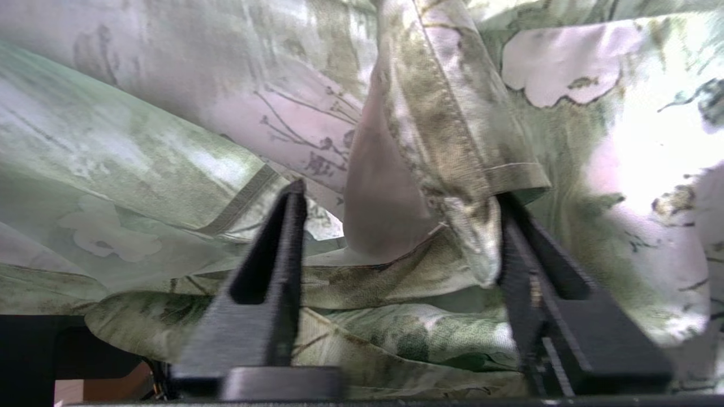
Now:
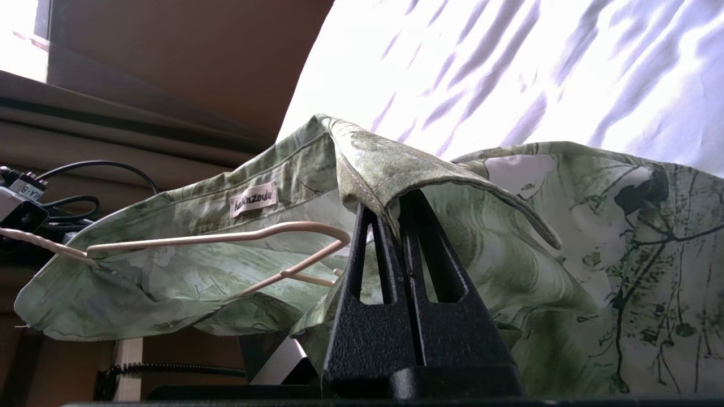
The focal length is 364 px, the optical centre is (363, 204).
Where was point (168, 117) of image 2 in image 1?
out of view
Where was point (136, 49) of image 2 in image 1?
out of view
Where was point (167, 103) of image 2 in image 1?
out of view
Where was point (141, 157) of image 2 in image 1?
out of view
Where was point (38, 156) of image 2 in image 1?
out of view
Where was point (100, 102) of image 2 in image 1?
out of view
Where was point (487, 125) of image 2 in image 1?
out of view
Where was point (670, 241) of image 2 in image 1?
out of view
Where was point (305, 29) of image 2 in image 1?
out of view
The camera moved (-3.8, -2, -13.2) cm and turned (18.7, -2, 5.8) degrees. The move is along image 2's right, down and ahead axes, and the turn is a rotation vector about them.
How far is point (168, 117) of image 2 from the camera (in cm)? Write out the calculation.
In image 1: out of view, so can't triangulate
Estimated depth ≈ 123.3 cm
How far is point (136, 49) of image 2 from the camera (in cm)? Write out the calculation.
In image 1: out of view, so can't triangulate
Estimated depth ≈ 113.9 cm
